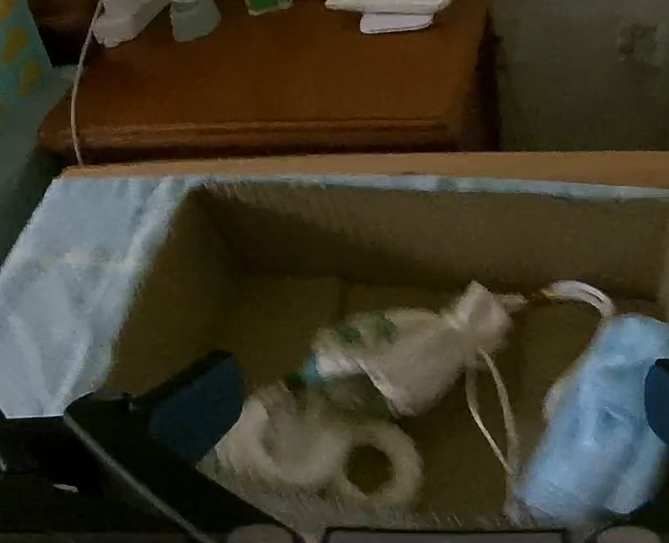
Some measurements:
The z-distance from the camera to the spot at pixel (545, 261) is 10.4 inches.
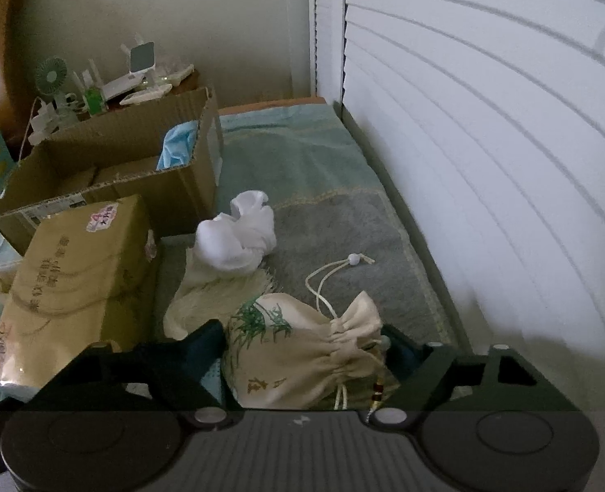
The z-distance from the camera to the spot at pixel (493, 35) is 4.0 inches.
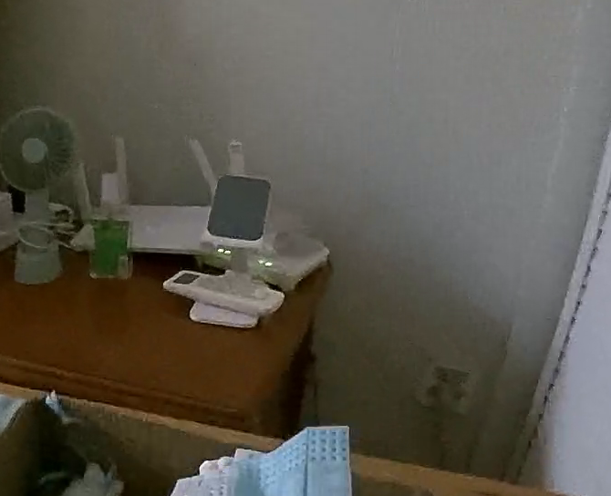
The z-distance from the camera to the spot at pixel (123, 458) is 14.0 inches.
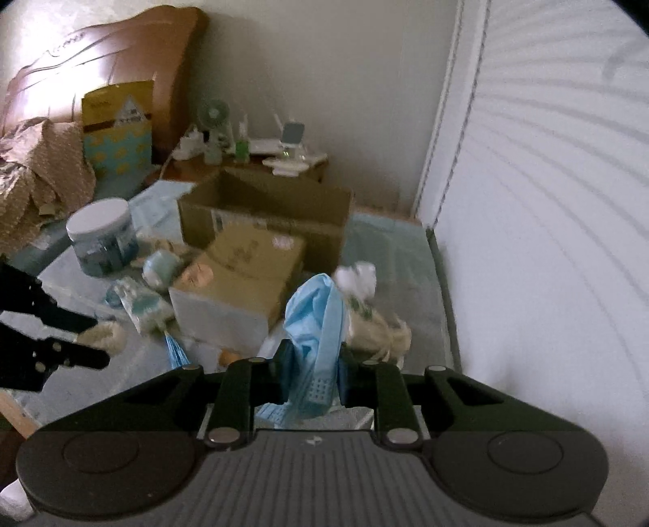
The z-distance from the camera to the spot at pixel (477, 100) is 14.6 inches.
